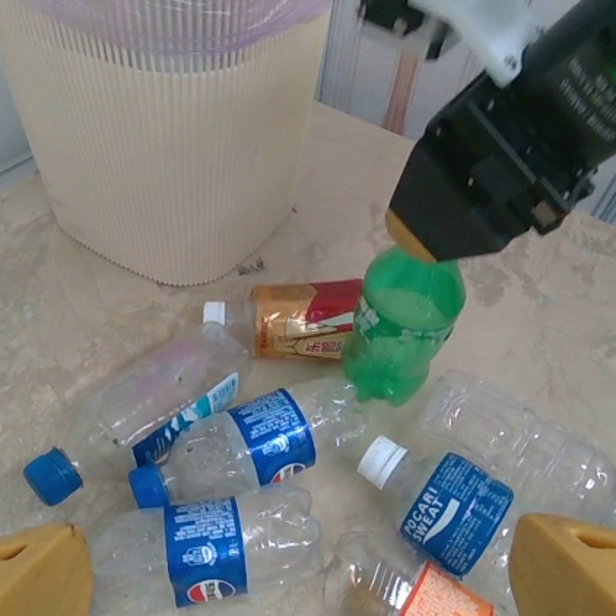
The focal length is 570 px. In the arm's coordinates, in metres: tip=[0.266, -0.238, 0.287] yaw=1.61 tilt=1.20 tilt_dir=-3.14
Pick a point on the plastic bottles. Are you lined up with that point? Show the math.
Plastic bottles: at (269, 445)
Spot straight below the gripper: below the image
Error right in the image ≈ 0.003 m
Error up in the image ≈ 0.151 m
Image right, in the arm's axes = (cos(yaw), sin(yaw)) = (cos(1.61), sin(1.61)) = (-0.039, 0.999)
Image up, in the arm's axes = (-sin(yaw), cos(yaw)) = (-0.999, -0.039)
Move = error right × image right + error up × image up = 0.003 × (-0.039, 0.999) + 0.151 × (-0.999, -0.039) = (-0.151, -0.003) m
Goal = tip + move = (0.266, -0.238) + (-0.151, -0.003) = (0.115, -0.241) m
Distance to move = √((-0.151)² + (-0.003)²) = 0.151 m
Lined up (within 0.02 m)? 0.151 ≥ 0.02, so no
